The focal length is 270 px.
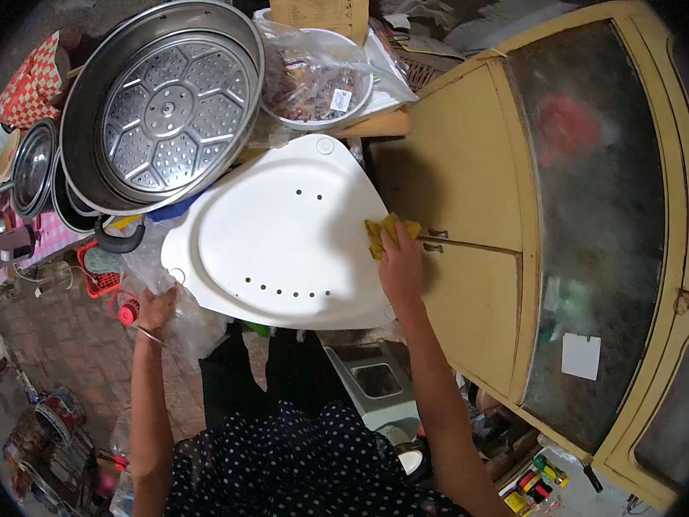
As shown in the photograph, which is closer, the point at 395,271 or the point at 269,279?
the point at 395,271

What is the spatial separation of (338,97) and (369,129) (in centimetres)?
18.6

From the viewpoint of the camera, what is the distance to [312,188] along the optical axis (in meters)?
0.472

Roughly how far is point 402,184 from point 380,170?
15.2cm

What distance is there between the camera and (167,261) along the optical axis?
380 millimetres

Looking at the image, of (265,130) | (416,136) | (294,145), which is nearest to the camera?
(265,130)

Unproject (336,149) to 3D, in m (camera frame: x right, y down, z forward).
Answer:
(-0.014, -0.193, 0.441)

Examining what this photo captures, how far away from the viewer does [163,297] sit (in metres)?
0.355

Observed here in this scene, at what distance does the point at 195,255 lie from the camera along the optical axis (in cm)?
41.6

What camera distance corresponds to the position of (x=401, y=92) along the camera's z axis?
1.285 feet

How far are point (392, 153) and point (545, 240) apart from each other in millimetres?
656

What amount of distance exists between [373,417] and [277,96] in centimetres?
97.9

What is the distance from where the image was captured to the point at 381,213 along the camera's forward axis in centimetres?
48.9

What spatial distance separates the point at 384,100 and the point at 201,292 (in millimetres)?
502

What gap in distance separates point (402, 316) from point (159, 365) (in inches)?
15.24

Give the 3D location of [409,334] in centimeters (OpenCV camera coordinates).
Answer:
(10.1, 11.6, 38.9)

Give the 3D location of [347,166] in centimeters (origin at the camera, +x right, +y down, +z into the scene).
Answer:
(0.5, -16.5, 45.6)

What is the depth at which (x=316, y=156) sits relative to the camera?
1.435 ft

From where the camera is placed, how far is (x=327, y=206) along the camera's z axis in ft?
1.588

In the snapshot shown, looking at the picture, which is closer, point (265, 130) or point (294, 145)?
point (265, 130)

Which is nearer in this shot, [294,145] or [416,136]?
[294,145]

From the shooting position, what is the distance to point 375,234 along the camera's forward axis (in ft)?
1.611

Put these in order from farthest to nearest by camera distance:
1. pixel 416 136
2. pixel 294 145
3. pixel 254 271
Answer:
1. pixel 416 136
2. pixel 254 271
3. pixel 294 145
